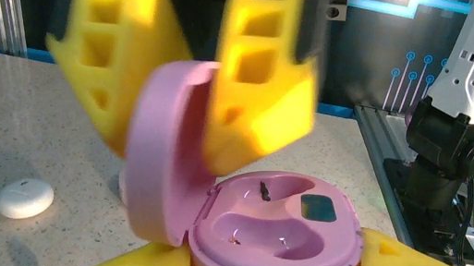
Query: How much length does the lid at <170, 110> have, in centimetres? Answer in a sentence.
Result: The real-world length of the lid at <170, 110> comes to approximately 4 cm.
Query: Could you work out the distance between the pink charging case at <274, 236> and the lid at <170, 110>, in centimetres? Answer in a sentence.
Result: Going straight from the pink charging case at <274, 236> to the lid at <170, 110> covers 4 cm.
